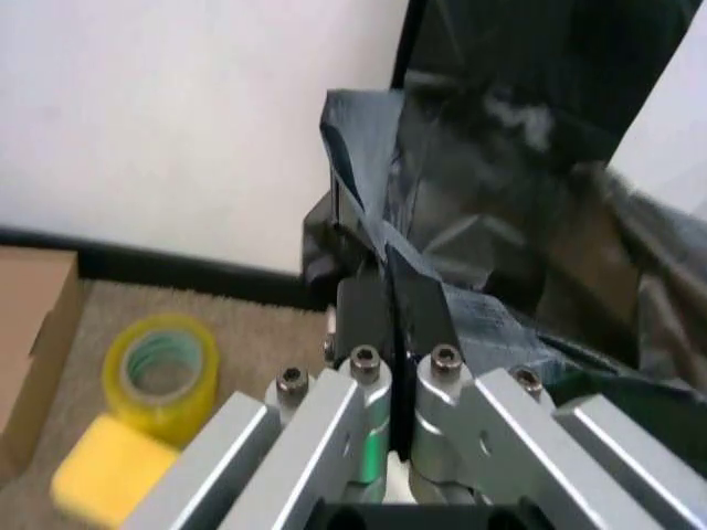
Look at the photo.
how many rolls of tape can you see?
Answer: just one
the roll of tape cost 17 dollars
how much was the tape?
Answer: 17 dollars
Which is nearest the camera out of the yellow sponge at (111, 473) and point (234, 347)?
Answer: the yellow sponge at (111, 473)
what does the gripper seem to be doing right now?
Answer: it looks like it's gripping the edge of a black plastic bag, maybe to lift it or open it.
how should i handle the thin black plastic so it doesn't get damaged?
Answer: pull gently so it doesn't tear
